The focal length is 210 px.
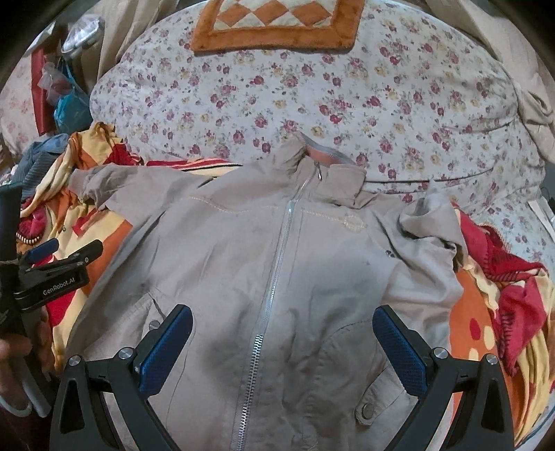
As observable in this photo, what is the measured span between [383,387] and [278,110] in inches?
19.01

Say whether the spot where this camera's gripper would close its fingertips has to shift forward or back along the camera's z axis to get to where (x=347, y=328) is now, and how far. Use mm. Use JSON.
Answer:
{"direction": "forward", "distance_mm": 33}

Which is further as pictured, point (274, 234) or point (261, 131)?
point (261, 131)

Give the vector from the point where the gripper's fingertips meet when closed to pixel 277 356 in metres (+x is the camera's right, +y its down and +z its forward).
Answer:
(-0.003, 0.050, 0.023)

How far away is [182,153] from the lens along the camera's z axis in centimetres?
45.0

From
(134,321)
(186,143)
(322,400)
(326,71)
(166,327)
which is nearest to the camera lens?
(166,327)

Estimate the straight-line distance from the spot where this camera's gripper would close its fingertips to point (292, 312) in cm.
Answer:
6.5

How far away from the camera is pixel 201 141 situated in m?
0.428

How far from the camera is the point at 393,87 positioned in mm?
316

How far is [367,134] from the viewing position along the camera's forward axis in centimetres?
35.9

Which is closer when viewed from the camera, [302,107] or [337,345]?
[337,345]

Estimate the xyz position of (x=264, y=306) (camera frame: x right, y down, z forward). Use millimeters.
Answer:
(-14, 57, 197)

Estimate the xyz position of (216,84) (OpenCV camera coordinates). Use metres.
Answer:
(-0.149, -0.385, 0.386)

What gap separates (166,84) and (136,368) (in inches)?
26.30

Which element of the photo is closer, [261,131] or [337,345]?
[337,345]

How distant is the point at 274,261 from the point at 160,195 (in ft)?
0.796

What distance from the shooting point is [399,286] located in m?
0.198

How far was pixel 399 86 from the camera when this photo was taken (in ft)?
1.019

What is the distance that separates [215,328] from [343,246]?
16.6 centimetres

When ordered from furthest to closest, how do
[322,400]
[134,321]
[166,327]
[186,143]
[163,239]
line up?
[186,143]
[163,239]
[134,321]
[322,400]
[166,327]

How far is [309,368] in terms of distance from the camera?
0.150 meters

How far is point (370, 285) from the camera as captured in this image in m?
0.182

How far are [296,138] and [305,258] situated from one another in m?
0.257

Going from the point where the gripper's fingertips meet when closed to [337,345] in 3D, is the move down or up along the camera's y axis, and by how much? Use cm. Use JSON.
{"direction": "down", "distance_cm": 4.5}

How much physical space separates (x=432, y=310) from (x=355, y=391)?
0.413 ft

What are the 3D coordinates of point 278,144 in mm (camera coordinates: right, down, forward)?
(-2, -205, 401)

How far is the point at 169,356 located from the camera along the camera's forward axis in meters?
0.075
